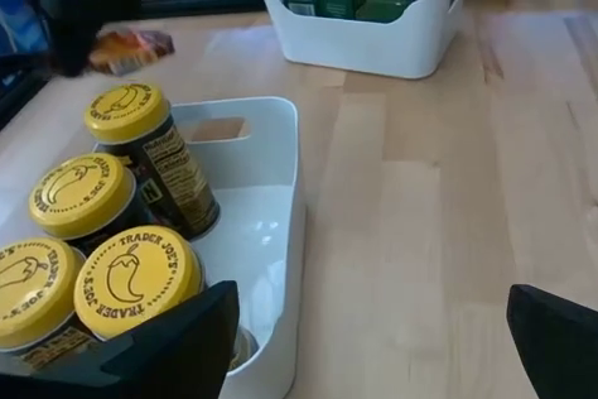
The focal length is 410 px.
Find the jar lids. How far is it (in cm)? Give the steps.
Pixel: (126, 280)
Edges: (74, 307), (189, 247)
Size in the image = √((189 − 74)² + (307 − 247)²) = 130 px
True size ≈ 4.8 cm
Distance = focal length × true size ÷ size in the image = 410 × 4.8 ÷ 130 = 15.1 cm
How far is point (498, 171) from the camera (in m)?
0.326
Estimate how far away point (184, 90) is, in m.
0.460
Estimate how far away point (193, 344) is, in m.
0.079
